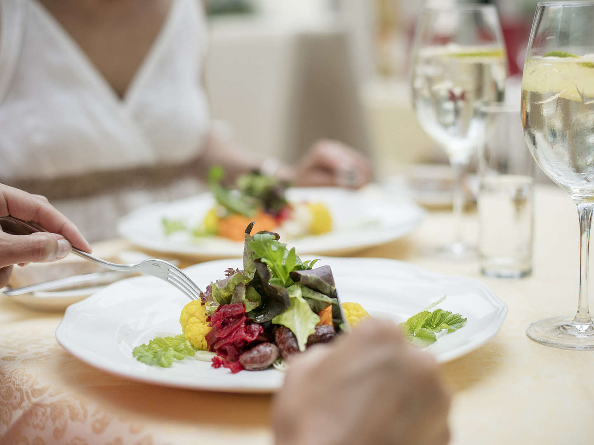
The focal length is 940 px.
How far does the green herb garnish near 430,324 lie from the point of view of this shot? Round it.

0.57 meters

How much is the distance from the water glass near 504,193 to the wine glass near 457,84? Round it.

0.12 meters

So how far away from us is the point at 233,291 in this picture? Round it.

0.57 meters

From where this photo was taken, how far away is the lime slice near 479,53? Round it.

0.81 meters

